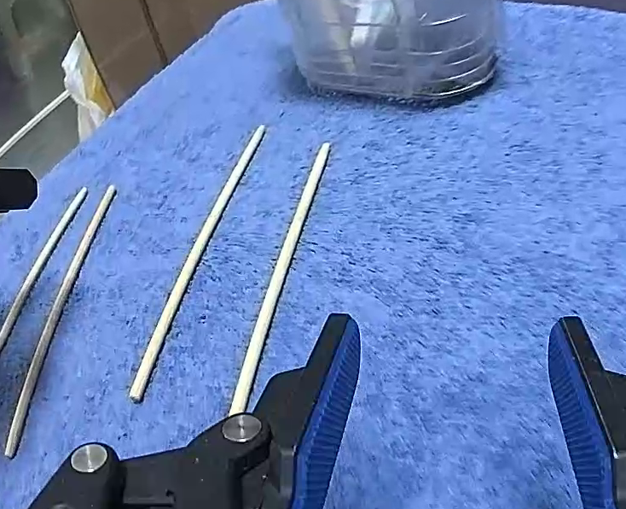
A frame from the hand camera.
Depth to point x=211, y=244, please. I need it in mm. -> 284
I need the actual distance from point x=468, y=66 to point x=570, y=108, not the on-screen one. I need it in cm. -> 6.7
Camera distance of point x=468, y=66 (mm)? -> 286
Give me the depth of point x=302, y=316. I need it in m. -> 0.234
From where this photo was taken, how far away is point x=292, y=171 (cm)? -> 30.6
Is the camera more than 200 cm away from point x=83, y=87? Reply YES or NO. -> NO
